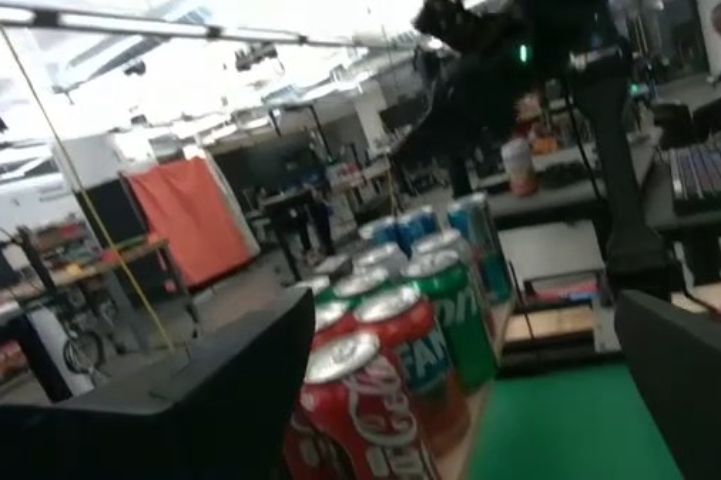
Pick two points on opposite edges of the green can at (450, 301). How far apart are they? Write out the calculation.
Real size ≈ 13.0 cm
Opposite edges: (425, 255), (491, 378)
Size in pixels = √((491 - 425)² + (378 - 255)²) = 140 px
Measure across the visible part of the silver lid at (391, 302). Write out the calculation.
Real size ≈ 5.0 cm
Opposite edges: (357, 318), (418, 291)
Size in pixels = √((418 - 357)² + (318 - 291)²) = 67 px
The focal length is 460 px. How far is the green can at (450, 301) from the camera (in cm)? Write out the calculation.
Depth = focal length · real size / size in pixels = 460 · 13.0 / 140 = 42.7 cm
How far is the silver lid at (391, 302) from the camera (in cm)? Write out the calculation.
Depth = focal length · real size / size in pixels = 460 · 5.0 / 67 = 34.3 cm
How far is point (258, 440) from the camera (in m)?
0.079
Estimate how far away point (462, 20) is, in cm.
35.1
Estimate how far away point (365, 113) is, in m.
5.226
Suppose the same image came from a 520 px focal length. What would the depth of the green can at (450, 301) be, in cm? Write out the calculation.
Depth = focal length · real size / size in pixels = 520 · 13.0 / 140 = 48.3 cm
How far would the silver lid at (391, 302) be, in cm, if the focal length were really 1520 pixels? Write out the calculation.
Depth = focal length · real size / size in pixels = 1520 · 5.0 / 67 = 113.4 cm
